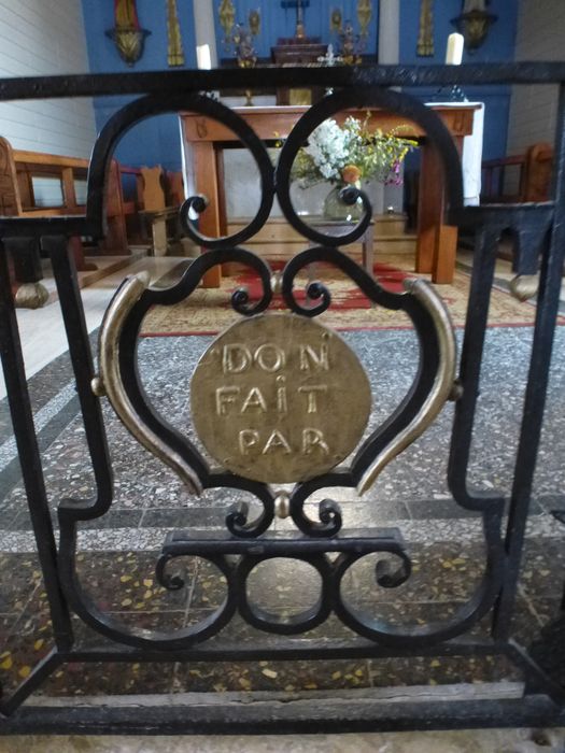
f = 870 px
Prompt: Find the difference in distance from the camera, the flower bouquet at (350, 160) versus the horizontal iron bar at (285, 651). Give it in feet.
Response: 5.5 feet farther.

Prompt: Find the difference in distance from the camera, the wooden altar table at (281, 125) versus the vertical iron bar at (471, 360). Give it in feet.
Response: 6.3 feet farther.

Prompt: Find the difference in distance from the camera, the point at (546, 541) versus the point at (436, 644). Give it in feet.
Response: 0.9 feet farther.

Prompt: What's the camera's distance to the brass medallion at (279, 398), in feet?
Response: Roughly 3.8 feet from the viewpoint.

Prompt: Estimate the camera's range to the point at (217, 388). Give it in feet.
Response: Somewhere near 3.8 feet.

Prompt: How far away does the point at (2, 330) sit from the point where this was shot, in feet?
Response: Its depth is about 3.8 feet.

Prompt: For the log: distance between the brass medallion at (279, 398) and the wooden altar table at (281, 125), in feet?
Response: About 7.0 feet.

